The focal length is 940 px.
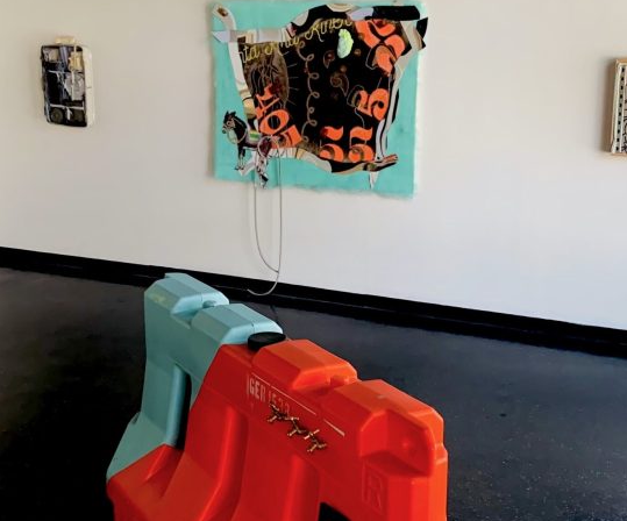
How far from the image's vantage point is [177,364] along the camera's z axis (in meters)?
2.73

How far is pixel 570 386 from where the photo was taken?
13.8 feet

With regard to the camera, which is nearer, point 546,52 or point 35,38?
point 546,52

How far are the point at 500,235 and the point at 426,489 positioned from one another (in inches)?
127

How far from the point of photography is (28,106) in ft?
19.5

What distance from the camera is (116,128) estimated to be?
5728 mm

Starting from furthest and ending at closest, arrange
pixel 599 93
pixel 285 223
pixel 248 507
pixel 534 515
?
pixel 285 223, pixel 599 93, pixel 534 515, pixel 248 507

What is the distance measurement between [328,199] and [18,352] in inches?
74.7

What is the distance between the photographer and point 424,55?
16.1 ft

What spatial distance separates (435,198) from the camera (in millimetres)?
5027

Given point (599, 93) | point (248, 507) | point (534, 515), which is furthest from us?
point (599, 93)

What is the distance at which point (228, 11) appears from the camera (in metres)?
5.26

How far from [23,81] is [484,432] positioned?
3.82 metres

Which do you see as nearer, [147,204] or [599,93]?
[599,93]

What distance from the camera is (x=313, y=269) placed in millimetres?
5397

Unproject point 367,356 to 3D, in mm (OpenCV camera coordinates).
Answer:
(254, 461, 4523)

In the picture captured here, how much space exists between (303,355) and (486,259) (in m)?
2.90

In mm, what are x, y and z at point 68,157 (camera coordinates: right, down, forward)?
(-1560, -656, 5910)

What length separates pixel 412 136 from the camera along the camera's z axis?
498cm

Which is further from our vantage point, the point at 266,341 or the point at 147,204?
the point at 147,204

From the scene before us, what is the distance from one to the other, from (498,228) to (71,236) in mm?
2750

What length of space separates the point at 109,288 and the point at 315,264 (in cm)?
128

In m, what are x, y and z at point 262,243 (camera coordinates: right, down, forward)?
(-0.30, -0.10, 5.48)
